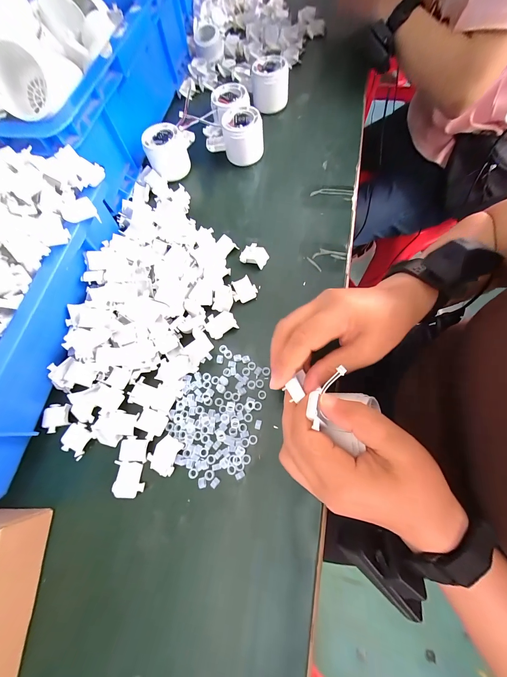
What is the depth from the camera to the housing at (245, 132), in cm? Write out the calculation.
Edge pixels: (242, 106), (242, 167)
Real span parallel to the image plane ≈ 8.9 cm
Span in the image = 167 − 106 = 61 px
Focal length ≈ 250 px
Distance from the camera = focal length × real span / span in the image = 250 × 8.9 / 61 = 36.5 cm
